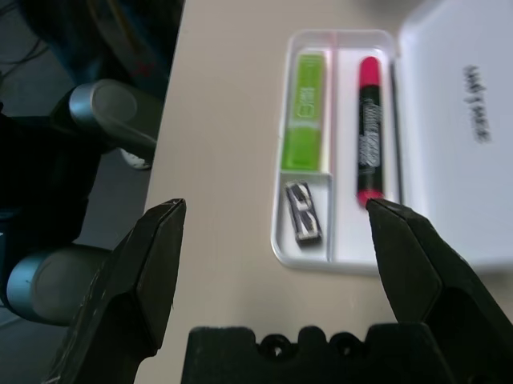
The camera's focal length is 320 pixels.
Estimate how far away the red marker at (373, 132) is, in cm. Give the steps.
Physical size: about 1.5 cm
Edges: (359, 132), (381, 132)
Apparent size = 381 - 359 = 22 px
Distance = focal length * physical size / apparent size = 320 * 1.5 / 22 = 21.8 cm
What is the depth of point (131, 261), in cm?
8.4
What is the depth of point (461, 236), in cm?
16.6
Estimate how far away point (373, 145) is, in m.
0.22
